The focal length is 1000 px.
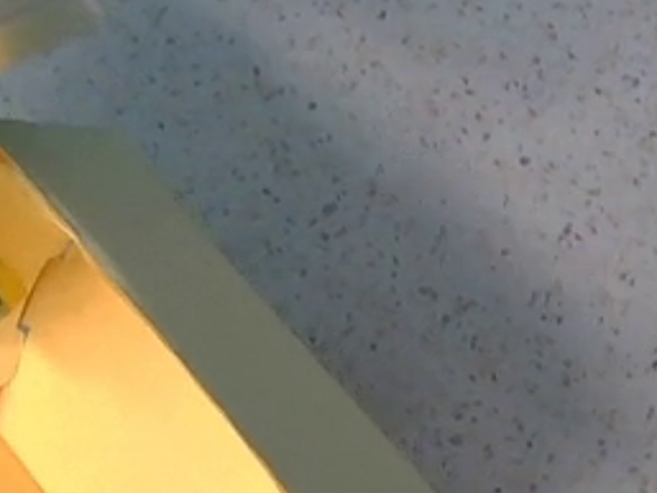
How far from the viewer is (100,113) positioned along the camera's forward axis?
1.187ft

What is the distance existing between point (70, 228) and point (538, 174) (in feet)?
0.501

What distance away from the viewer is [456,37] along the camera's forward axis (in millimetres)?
336

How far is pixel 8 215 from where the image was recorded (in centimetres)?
23.3

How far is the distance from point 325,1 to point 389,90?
45 mm

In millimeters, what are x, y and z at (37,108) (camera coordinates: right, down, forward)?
(-97, -47, 370)

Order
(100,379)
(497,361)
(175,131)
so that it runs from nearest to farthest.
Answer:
1. (100,379)
2. (497,361)
3. (175,131)

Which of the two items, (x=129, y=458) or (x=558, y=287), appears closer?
(x=129, y=458)

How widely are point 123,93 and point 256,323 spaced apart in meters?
0.174

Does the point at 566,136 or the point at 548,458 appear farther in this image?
the point at 566,136

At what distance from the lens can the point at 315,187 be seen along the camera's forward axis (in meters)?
0.327

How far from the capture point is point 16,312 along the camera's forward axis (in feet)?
0.864

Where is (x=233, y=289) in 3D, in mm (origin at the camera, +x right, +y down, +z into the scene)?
(-19, 9, 217)

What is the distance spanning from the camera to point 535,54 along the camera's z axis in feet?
1.064

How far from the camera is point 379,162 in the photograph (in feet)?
1.062

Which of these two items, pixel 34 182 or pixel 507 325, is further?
pixel 507 325

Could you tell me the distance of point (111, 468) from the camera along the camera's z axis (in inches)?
10.41

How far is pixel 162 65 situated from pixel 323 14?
0.058 metres

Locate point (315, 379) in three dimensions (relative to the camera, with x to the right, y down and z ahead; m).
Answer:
(-0.002, 0.027, 0.207)

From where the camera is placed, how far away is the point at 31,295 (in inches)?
10.21

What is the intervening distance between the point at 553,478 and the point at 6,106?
9.07 inches

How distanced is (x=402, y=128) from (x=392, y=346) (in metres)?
0.074

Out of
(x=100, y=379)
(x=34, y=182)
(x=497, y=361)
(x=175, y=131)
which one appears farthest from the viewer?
(x=175, y=131)
